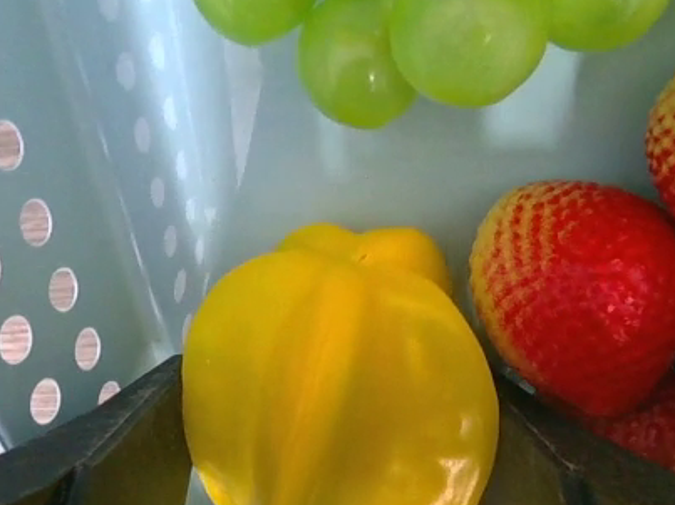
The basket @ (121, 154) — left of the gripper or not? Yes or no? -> Yes
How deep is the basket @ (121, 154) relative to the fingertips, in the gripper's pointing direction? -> 22 mm forward.
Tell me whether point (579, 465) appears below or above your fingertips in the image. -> Below.
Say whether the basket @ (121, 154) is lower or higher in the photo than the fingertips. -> Higher.
